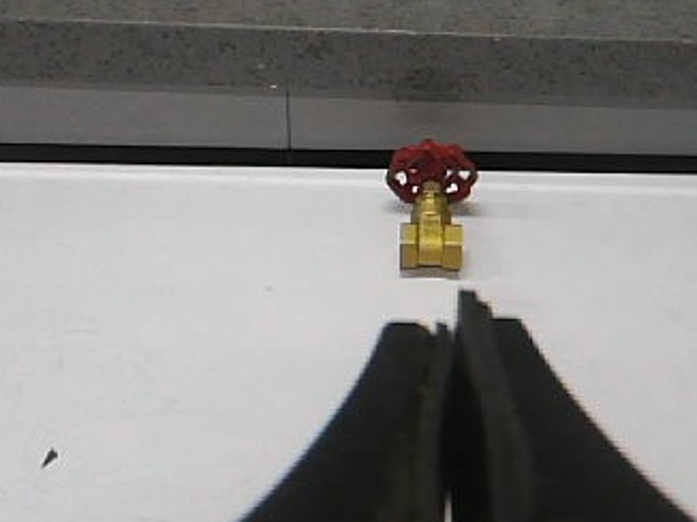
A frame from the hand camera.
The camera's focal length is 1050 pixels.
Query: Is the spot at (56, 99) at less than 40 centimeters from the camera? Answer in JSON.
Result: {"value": false}
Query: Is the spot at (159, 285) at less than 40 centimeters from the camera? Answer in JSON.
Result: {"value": false}
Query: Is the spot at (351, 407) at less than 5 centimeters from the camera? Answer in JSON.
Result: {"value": false}
